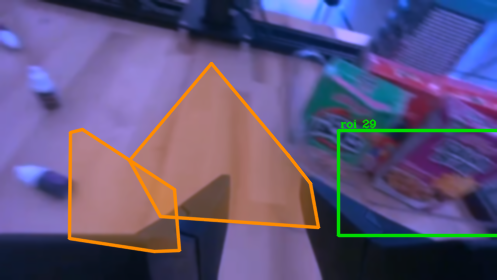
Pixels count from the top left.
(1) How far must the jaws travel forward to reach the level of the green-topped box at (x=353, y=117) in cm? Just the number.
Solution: 12.5
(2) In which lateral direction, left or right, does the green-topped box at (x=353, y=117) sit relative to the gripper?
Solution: right
